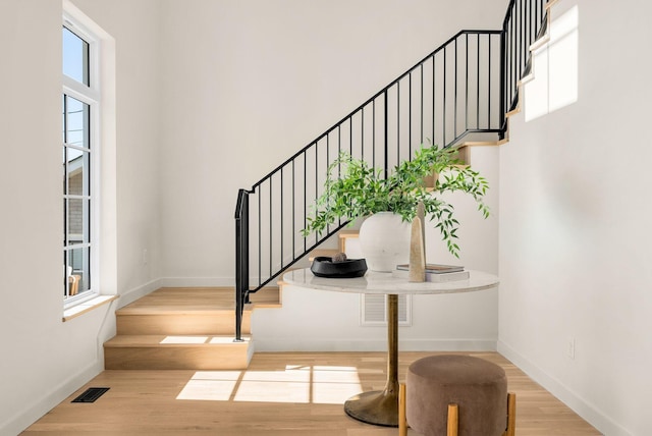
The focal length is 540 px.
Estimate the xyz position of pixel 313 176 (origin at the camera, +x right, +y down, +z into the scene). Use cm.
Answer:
(-13, -41, 531)

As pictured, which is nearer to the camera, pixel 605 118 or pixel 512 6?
pixel 605 118

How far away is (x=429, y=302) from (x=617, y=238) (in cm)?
193

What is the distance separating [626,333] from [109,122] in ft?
12.1

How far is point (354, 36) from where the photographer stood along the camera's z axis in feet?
17.3

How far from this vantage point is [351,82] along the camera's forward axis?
5277mm

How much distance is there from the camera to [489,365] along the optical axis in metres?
2.21

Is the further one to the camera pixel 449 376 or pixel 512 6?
pixel 512 6

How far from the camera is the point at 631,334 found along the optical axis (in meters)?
2.48

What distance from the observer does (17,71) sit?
2.79 metres

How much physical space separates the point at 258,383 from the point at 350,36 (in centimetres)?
343

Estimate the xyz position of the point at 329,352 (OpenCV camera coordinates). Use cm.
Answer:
(3, 107, 426)

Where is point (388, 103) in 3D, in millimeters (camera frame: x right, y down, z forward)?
(623, -1139, 5320)

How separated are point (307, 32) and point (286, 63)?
0.37 m

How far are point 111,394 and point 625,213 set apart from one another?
3053 mm

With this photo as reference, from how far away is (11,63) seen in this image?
108 inches

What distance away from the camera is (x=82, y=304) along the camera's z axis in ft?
12.3

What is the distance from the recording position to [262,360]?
4.04 meters

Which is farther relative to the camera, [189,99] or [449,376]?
[189,99]

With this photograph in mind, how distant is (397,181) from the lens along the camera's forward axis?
2.97 m

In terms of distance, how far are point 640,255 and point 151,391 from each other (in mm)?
2840

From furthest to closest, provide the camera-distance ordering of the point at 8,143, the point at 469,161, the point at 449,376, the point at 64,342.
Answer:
the point at 469,161
the point at 64,342
the point at 8,143
the point at 449,376

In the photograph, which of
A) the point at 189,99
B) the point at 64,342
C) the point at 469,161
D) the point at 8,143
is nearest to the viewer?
the point at 8,143
